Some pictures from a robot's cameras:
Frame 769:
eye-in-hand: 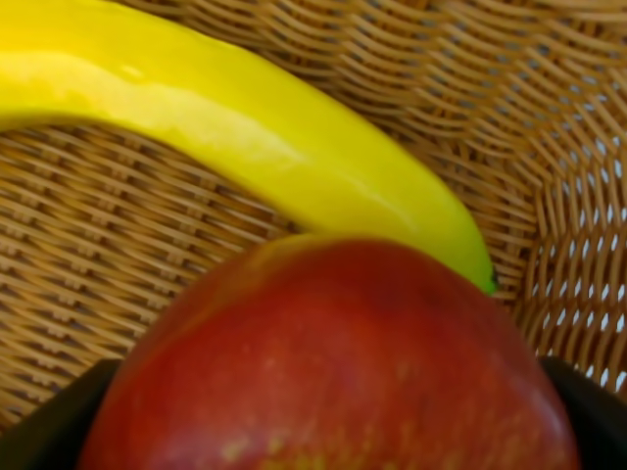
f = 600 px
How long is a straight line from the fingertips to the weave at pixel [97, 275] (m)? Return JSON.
{"value_m": 0.093}

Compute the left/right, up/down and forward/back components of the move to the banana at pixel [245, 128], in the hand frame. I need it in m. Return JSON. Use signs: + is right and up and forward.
{"right_m": -0.018, "up_m": 0.042, "forward_m": 0.049}

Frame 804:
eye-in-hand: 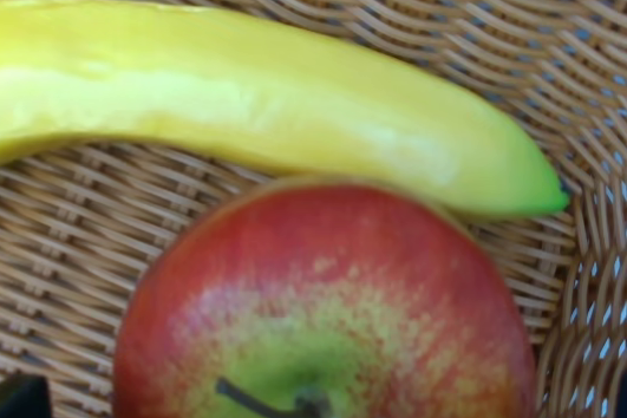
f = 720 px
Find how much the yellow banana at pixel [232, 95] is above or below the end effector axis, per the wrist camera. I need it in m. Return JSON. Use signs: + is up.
{"up_m": 0.040}

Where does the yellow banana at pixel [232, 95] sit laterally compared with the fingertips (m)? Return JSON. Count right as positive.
{"right_m": -0.019}

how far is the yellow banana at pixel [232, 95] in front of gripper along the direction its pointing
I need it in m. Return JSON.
{"value_m": 0.054}

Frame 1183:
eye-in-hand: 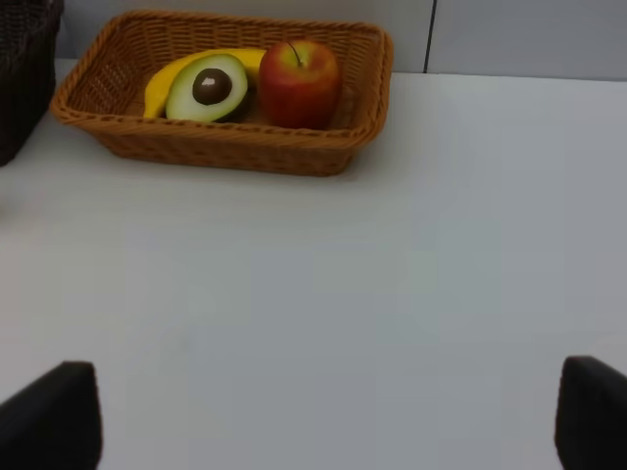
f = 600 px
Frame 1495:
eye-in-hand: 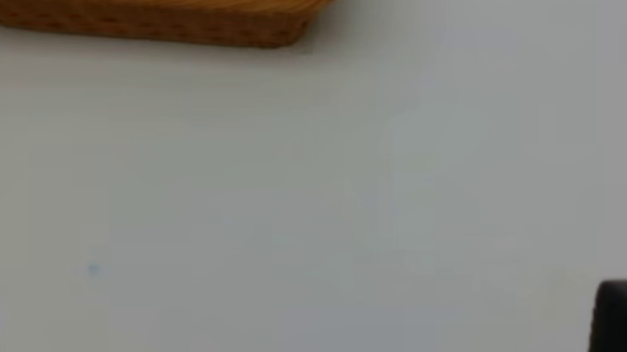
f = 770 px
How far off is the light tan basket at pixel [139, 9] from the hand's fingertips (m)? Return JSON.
{"value_m": 0.443}

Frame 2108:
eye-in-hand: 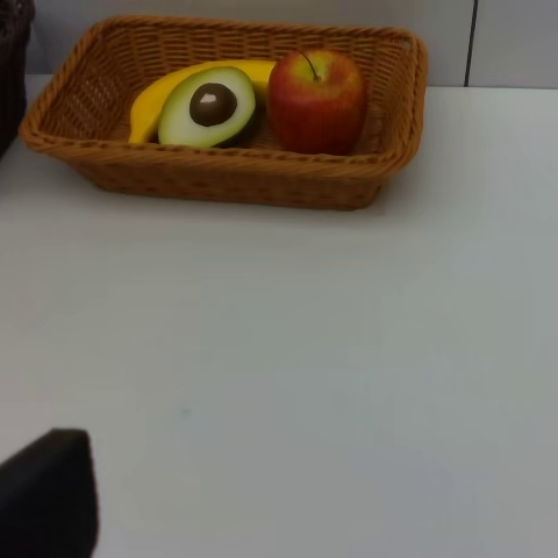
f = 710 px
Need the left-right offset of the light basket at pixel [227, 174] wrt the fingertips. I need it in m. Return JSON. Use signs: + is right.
{"right_m": -0.084}

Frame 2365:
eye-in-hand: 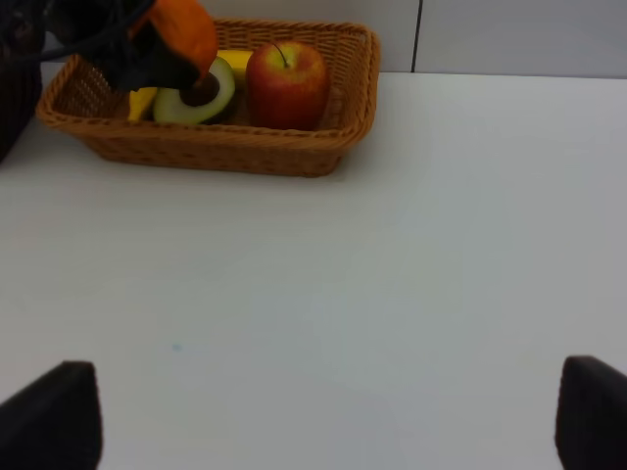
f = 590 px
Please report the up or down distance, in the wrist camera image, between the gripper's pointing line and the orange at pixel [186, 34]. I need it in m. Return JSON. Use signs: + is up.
{"up_m": 0.037}

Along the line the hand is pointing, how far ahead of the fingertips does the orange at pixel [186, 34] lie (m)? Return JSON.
{"value_m": 0.409}

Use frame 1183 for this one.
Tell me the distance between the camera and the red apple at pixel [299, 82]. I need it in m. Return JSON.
{"value_m": 0.534}

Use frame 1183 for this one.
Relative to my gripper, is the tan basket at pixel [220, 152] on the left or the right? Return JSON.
{"value": "left"}

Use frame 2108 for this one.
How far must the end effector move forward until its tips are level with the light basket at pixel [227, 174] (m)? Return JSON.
{"value_m": 0.431}

